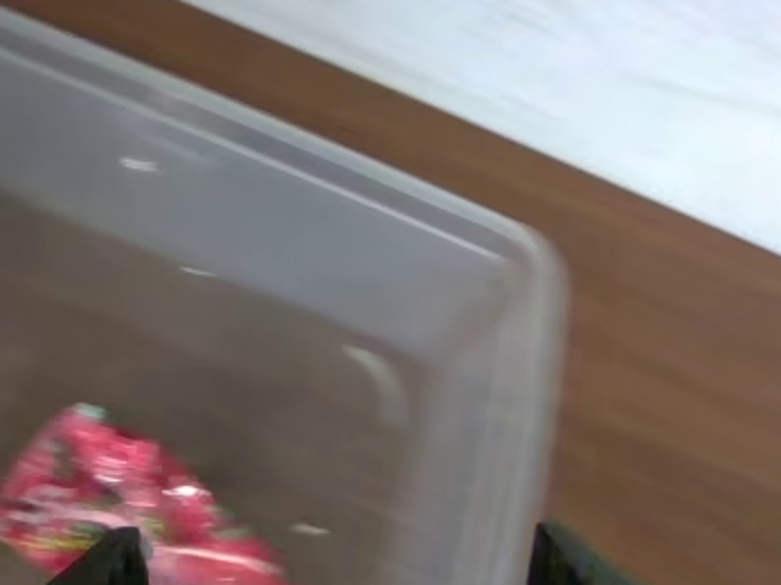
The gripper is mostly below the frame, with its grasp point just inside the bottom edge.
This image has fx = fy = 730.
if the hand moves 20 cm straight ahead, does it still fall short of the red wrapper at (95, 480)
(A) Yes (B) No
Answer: (B)
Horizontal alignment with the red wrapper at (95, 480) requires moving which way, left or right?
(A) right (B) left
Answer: (B)
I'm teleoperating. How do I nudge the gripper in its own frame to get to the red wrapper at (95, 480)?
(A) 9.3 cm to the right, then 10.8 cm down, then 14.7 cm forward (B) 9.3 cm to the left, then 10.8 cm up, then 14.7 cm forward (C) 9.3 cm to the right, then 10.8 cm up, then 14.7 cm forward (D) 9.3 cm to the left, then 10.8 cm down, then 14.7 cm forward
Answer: (D)
